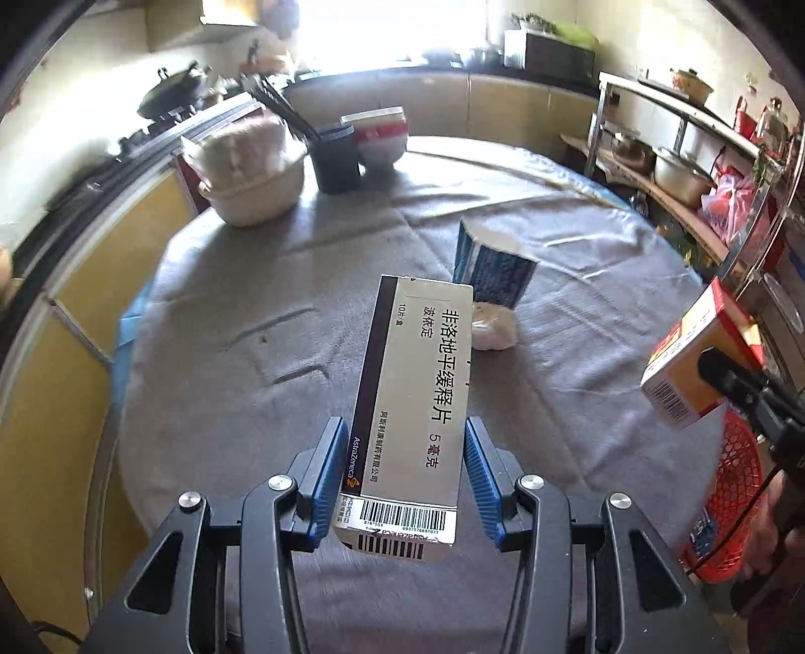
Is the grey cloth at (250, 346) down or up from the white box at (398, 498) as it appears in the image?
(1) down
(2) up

2

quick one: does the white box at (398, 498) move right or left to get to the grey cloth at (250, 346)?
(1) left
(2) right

1

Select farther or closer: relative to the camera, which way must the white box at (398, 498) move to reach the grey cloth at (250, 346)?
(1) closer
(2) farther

2

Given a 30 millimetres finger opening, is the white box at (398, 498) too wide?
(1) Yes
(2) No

1

